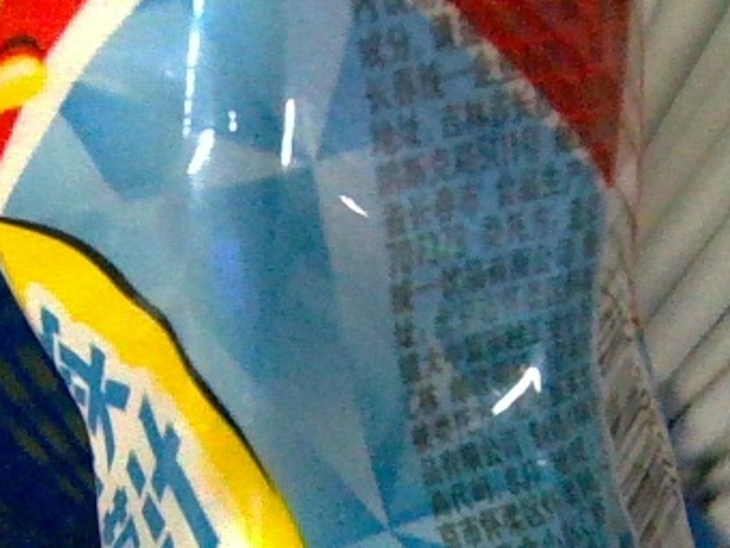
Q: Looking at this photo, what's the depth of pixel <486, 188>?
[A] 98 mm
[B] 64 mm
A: B
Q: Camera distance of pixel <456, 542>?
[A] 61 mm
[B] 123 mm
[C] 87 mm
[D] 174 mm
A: A
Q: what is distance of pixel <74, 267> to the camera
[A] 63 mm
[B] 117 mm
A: A
